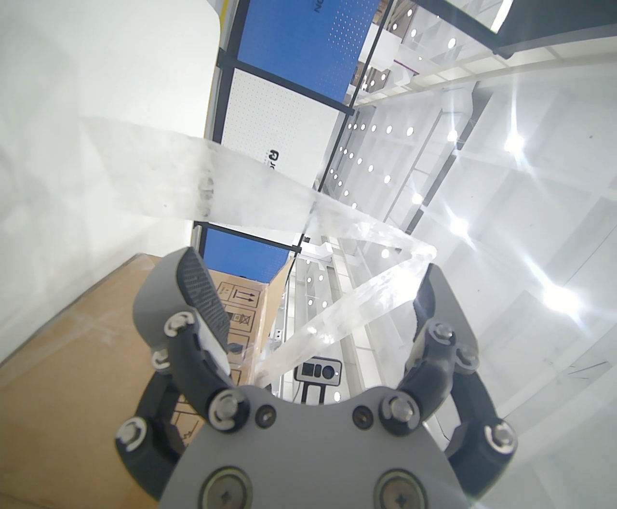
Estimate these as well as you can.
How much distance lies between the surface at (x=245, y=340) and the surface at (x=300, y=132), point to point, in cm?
216.4
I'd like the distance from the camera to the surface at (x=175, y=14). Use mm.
189
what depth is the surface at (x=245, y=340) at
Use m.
0.217
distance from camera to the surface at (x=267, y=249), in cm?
259.0
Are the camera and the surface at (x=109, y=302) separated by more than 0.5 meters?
No.
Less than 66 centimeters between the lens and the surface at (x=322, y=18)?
No.
